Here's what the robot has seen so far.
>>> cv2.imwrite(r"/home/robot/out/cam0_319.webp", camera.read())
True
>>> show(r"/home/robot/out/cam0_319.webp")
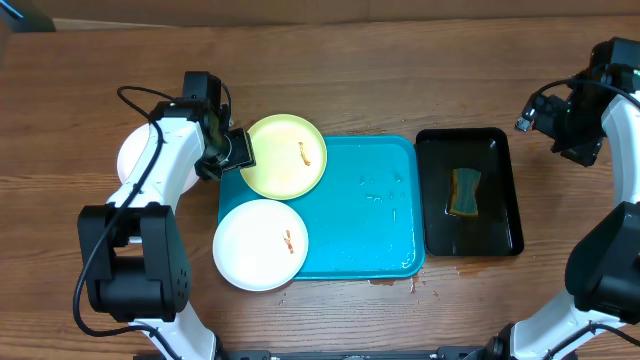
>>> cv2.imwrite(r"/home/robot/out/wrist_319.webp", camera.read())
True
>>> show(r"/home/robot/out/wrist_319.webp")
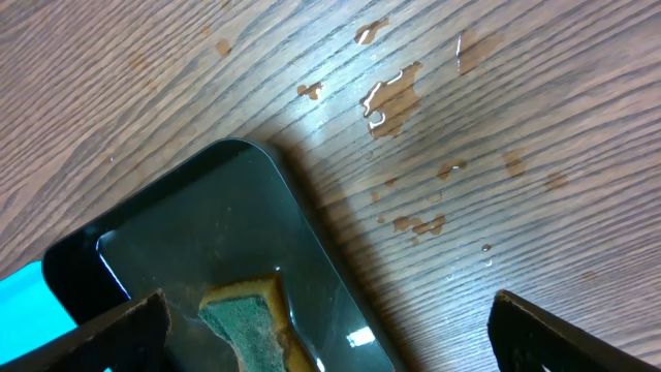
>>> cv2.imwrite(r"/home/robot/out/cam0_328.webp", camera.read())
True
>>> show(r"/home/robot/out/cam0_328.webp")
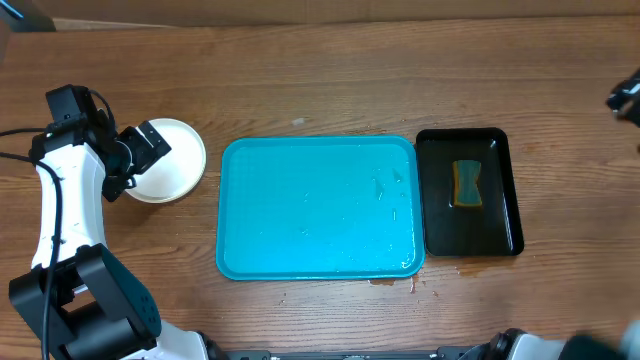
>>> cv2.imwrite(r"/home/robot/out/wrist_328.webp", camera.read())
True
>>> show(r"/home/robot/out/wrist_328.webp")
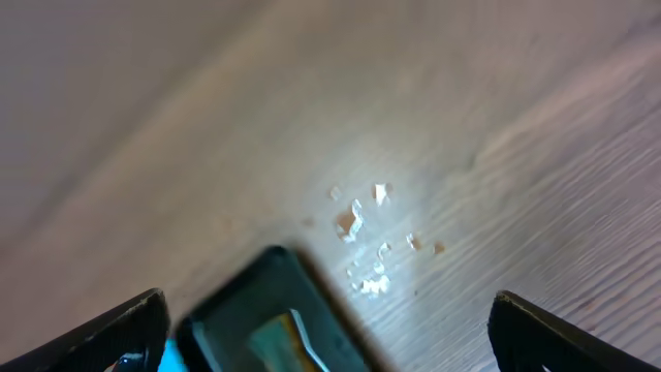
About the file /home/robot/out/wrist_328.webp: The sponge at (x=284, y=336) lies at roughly 40.6cm from the camera.
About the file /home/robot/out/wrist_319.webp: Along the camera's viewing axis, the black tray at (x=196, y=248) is 24.1cm out.
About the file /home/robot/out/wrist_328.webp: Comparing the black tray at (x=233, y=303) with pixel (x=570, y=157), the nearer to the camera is pixel (x=570, y=157).
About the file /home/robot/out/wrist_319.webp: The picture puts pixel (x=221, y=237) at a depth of 23.5cm.
